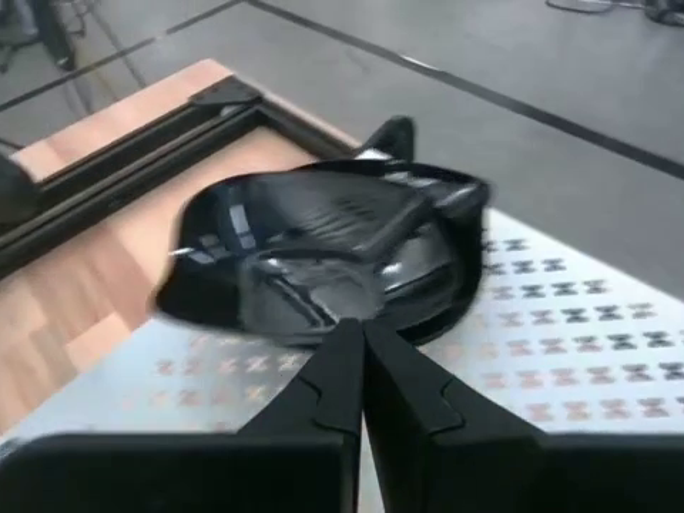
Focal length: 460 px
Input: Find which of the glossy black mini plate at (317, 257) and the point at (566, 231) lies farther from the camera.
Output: the point at (566, 231)
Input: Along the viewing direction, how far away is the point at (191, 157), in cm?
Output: ~45.3 cm
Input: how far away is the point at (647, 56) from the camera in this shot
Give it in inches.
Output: ~79.3 in
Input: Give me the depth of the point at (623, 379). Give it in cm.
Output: ~15.2 cm
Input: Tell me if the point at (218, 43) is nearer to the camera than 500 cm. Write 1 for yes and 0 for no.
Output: 1
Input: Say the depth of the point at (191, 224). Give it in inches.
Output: ~6.1 in
